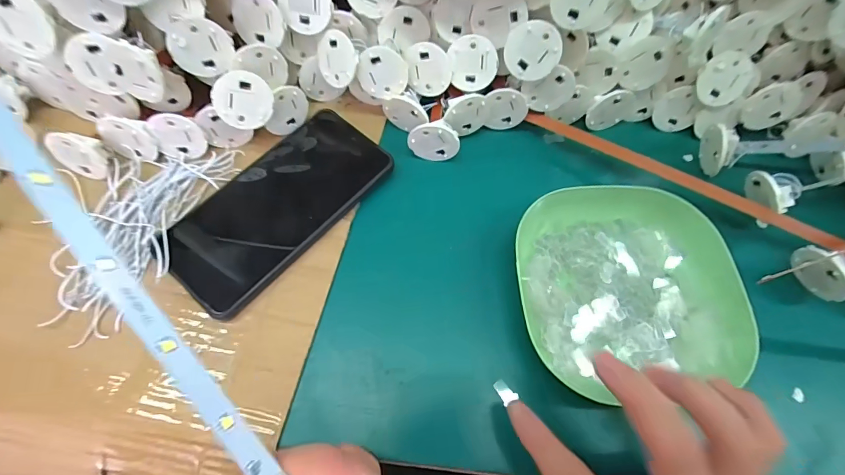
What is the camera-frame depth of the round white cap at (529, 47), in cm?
28.5
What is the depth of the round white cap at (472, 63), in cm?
29.9
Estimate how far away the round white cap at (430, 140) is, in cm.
30.9
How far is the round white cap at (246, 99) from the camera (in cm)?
27.9
